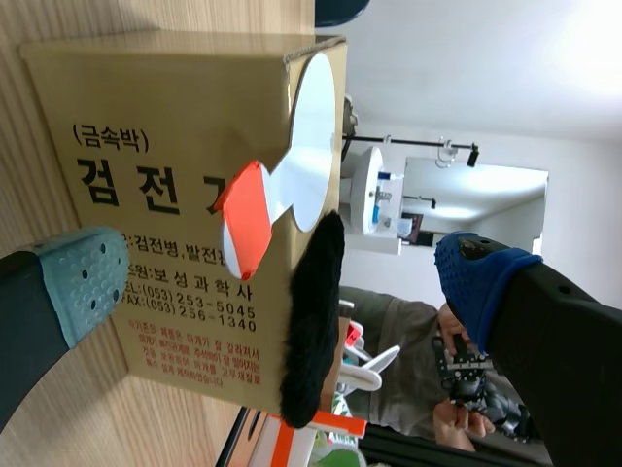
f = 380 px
Comparing the surface at <451, 49> with the surface at <532, 212>, the object at greater depth is the surface at <532, 212>.
Along the camera's viewing axis, the surface at <141, 428> is 24.2 centimeters out.
The surface at <324, 309> lies at a distance from the surface at <501, 17> of about 163.1 centimeters.
Between the surface at <141, 428> and the surface at <199, 60>, the distance is 23.2 centimeters.
From the lens, the surface at <23, 223> is about 14.6 centimeters away.
The camera sees the surface at <324, 309> at a depth of 17.6 centimeters.
In this image, the depth of the surface at <199, 60> is roughly 11.8 centimeters.
